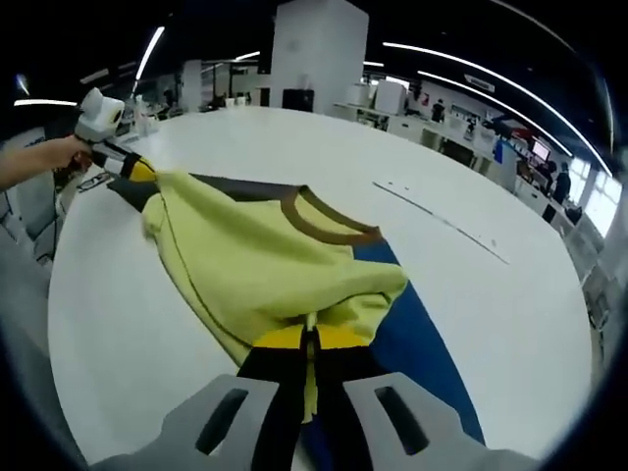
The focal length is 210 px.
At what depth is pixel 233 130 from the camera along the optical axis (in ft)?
2.065

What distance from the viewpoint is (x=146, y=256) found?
0.597 ft

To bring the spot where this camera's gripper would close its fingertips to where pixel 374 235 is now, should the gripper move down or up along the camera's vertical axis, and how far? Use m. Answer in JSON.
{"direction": "up", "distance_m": 0.055}

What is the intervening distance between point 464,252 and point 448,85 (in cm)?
676.3

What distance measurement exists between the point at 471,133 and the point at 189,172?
2327 mm

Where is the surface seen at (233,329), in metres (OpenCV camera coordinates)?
(-0.057, 0.068, 0.134)

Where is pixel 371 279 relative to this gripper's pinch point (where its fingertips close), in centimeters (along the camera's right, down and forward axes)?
(3.3, -2.4, 1.7)

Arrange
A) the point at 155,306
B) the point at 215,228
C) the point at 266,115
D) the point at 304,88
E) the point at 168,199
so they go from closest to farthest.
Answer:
the point at 155,306
the point at 215,228
the point at 168,199
the point at 266,115
the point at 304,88

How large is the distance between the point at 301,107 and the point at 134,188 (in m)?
2.513

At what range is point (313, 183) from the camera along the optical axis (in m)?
0.337

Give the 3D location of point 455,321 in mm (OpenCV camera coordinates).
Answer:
(143, 85, 156)

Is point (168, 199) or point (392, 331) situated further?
point (168, 199)

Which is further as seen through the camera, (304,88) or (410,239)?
(304,88)

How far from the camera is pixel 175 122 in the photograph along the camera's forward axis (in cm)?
91.4

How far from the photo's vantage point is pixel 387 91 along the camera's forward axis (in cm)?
174.5

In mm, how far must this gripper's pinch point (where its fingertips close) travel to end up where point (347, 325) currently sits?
18

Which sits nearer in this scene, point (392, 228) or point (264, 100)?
point (392, 228)

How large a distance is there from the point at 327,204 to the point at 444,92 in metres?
6.759

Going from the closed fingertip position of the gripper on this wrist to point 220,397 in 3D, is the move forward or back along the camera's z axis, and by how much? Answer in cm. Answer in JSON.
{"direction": "back", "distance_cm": 8.1}

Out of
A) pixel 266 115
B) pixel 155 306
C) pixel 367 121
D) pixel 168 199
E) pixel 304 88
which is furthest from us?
pixel 367 121

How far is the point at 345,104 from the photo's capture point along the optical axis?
2.086 m

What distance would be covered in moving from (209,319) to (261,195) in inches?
7.51

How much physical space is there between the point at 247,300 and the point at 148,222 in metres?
0.178

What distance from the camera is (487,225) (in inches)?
12.00

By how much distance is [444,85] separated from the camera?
3.886m

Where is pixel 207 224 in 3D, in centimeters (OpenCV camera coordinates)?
(-11.7, -1.3, 21.4)

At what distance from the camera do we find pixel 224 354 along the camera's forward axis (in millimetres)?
125
